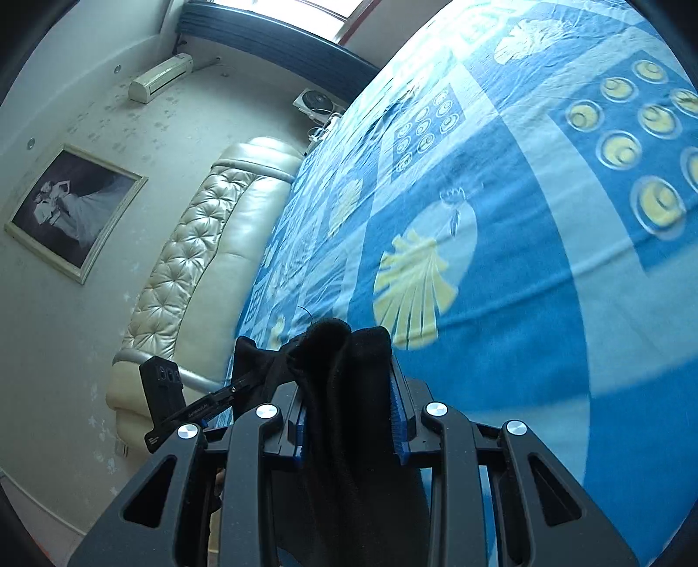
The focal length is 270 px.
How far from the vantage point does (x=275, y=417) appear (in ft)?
0.240

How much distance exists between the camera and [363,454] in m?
0.088

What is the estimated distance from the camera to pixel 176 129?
1515mm

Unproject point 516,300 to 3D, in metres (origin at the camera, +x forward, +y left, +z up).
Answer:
(0.133, -0.093, -0.004)

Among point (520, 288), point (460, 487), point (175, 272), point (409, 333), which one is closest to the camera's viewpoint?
point (460, 487)

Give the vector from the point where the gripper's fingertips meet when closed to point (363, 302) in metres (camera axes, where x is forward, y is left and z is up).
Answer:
(0.153, -0.010, 0.026)

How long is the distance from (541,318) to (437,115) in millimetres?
324

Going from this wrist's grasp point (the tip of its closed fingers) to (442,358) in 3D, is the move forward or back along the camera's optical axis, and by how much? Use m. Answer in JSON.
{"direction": "forward", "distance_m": 0.036}

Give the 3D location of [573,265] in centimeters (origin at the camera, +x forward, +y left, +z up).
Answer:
(10.5, -11.5, 1.4)

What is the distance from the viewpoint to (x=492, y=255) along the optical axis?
15.8 cm

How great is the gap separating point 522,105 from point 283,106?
2.738m

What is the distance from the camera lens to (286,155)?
62.08 inches

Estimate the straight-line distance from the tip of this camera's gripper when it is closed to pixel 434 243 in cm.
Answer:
13.6

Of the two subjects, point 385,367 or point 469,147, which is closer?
point 385,367

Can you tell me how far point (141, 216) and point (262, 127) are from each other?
131.3 centimetres

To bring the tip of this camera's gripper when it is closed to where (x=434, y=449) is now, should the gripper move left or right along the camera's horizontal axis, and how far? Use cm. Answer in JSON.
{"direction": "right", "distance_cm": 2.2}

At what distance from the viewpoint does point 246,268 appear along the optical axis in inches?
47.88

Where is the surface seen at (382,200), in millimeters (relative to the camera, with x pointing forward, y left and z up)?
(351, -40, 126)

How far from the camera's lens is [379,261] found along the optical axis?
28.7 centimetres

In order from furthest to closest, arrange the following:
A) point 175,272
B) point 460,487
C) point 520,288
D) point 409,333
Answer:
point 175,272 → point 409,333 → point 520,288 → point 460,487

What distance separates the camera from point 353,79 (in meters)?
2.064

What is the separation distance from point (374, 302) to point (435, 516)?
0.734 feet

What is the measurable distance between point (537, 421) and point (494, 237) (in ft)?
0.395

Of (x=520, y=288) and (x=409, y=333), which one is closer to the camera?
(x=520, y=288)

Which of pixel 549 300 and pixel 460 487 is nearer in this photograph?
pixel 460 487

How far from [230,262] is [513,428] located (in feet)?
4.325

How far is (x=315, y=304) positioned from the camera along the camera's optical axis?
1.371 ft
